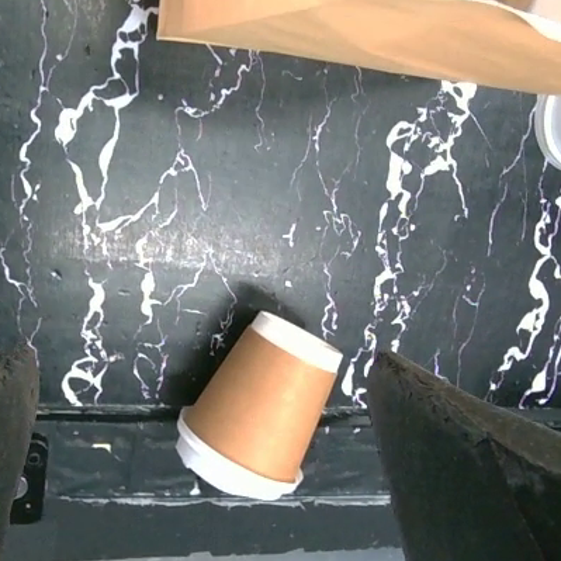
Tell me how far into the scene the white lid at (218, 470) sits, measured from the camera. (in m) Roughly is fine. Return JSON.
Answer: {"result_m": 0.37}
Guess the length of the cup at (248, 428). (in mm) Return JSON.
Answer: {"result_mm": 110}
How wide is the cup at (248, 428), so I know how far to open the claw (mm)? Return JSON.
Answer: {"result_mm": 72}
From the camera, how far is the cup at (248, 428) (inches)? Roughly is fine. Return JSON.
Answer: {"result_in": 15}
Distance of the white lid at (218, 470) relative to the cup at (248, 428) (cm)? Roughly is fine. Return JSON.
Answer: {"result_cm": 3}
